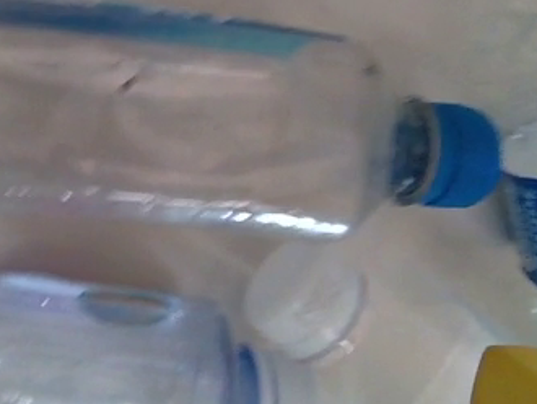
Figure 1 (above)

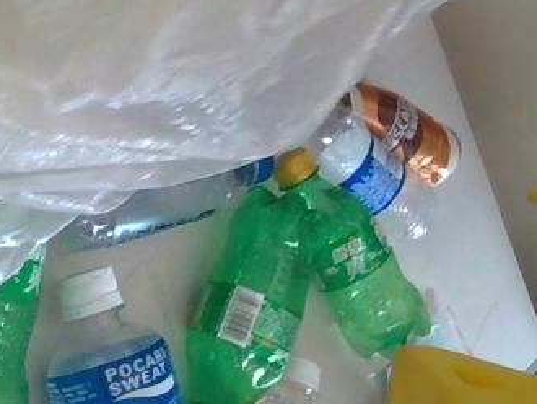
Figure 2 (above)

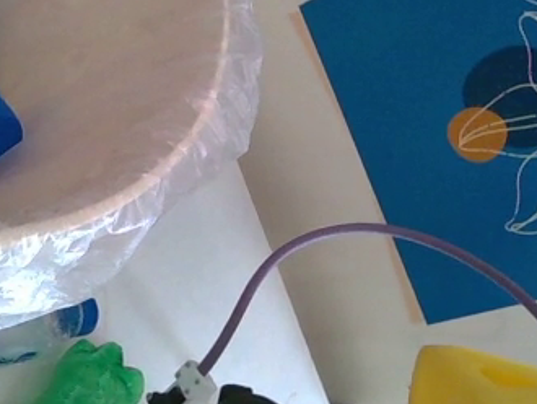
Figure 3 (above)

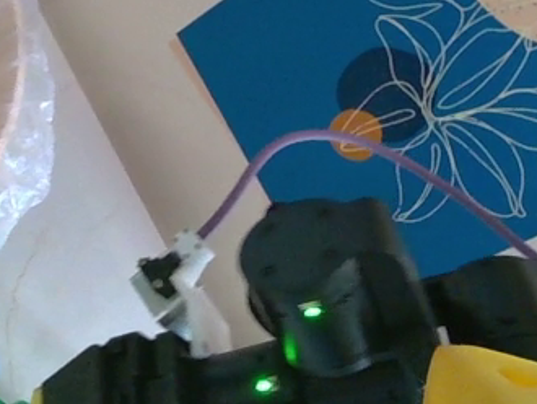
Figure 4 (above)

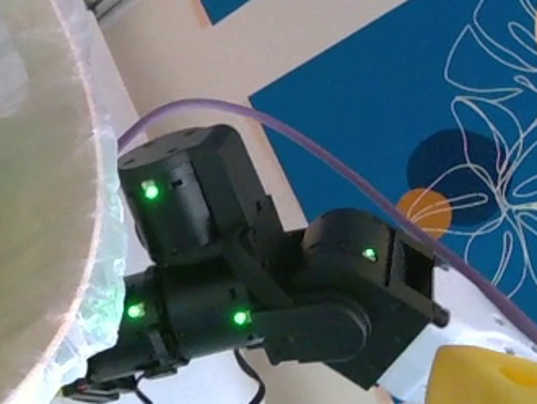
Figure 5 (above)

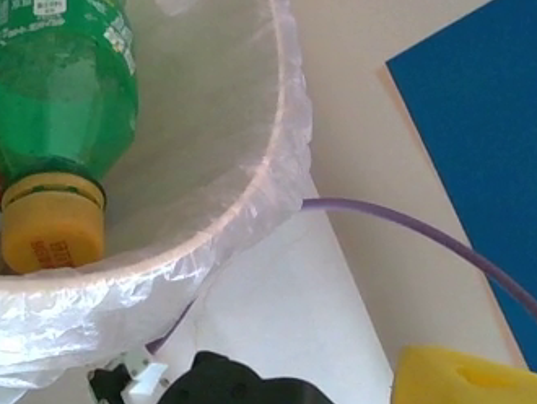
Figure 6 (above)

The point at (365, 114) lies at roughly 0.85 m from the camera.
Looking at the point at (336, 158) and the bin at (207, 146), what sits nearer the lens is the bin at (207, 146).
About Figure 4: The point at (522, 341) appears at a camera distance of 0.29 m.
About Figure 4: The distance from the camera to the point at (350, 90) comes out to 0.76 m.
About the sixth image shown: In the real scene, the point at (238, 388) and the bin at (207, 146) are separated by 0.09 m, point to point.
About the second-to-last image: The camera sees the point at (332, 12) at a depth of 0.79 m.
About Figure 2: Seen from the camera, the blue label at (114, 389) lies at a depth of 0.29 m.
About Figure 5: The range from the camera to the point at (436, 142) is 0.76 m.
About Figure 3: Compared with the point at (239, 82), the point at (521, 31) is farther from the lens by 0.53 m.
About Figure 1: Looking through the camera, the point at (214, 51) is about 0.15 m away.
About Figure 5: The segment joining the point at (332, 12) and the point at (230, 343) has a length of 0.54 m.
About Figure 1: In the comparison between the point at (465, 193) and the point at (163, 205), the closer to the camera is the point at (163, 205).
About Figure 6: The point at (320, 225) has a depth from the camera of 0.80 m.
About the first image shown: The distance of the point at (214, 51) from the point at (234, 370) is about 0.09 m.
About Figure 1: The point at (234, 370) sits 0.18 m from the camera.
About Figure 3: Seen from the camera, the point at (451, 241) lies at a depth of 0.77 m.
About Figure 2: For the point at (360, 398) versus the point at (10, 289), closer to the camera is the point at (10, 289).
